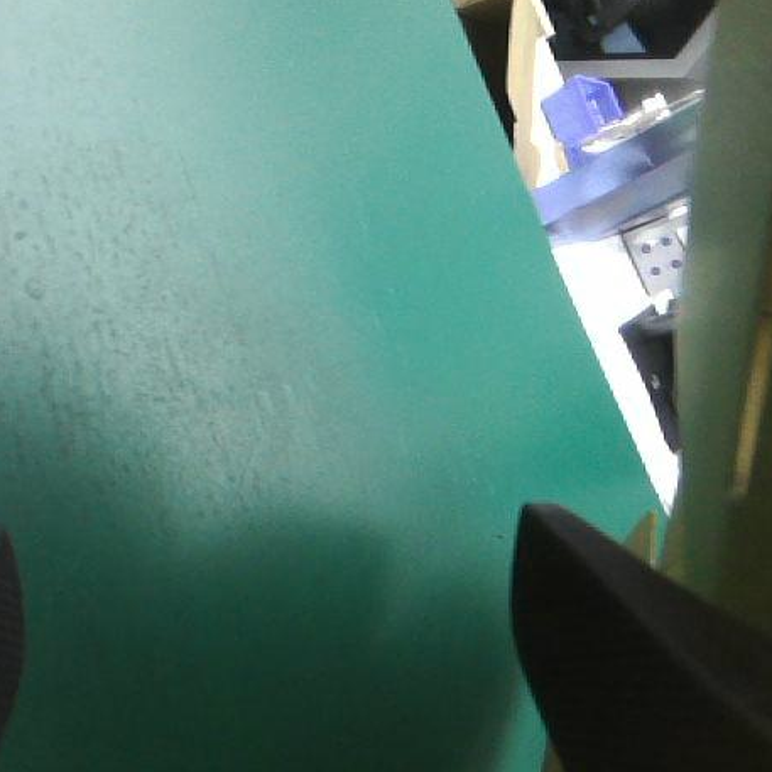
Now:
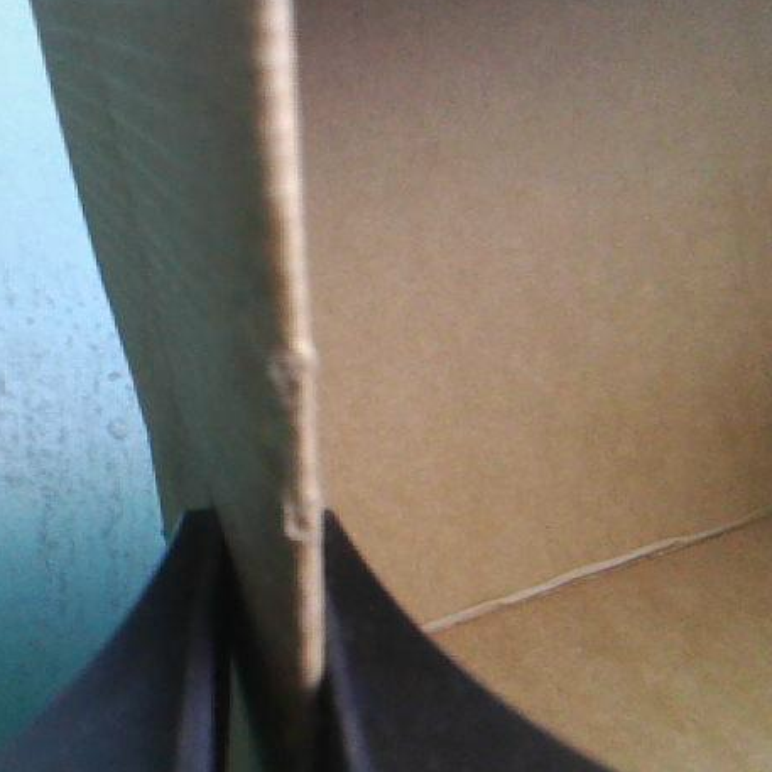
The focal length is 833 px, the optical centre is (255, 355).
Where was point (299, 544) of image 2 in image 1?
moved
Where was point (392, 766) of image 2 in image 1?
on the gripper
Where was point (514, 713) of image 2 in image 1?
on the gripper
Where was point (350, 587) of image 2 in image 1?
on the gripper
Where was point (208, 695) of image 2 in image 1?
on the gripper
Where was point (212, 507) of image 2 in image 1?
moved
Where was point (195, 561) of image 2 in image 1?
on the gripper
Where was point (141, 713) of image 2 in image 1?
on the gripper
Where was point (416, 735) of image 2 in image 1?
on the gripper
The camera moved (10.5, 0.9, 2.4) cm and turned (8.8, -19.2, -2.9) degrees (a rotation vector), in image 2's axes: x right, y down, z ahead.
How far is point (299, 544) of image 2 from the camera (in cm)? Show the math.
Match in image 1: it moved, so can't triangulate
Estimated depth: about 8.7 cm
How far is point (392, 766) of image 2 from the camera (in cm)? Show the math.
Match in image 1: it moves with the camera, so can't triangulate
Estimated depth: about 6.1 cm
